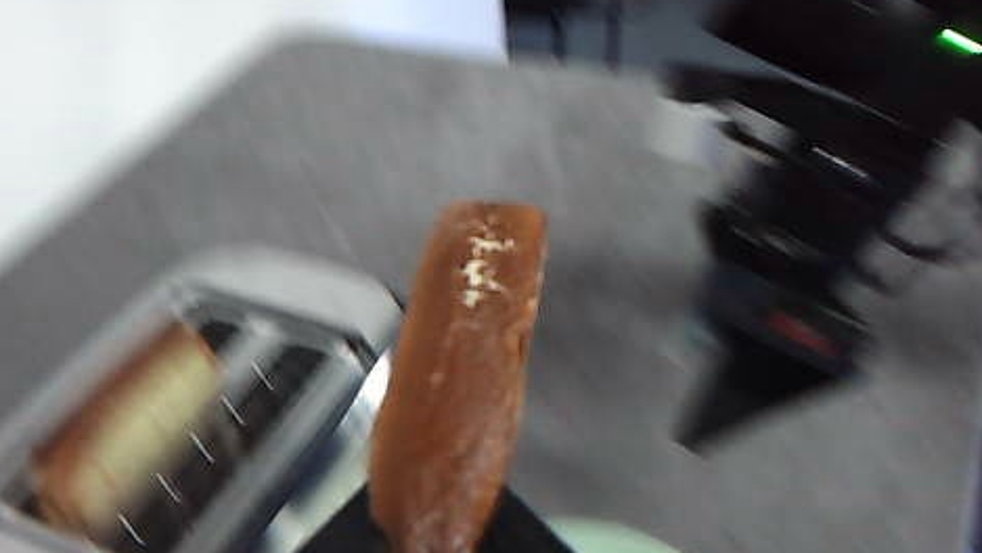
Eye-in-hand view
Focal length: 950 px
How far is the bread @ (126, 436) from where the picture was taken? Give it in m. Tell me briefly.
The bread @ (126, 436) lies at roughly 0.413 meters from the camera.
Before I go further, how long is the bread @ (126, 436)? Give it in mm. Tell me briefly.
Along its longest axis, the bread @ (126, 436) measures 100 millimeters.
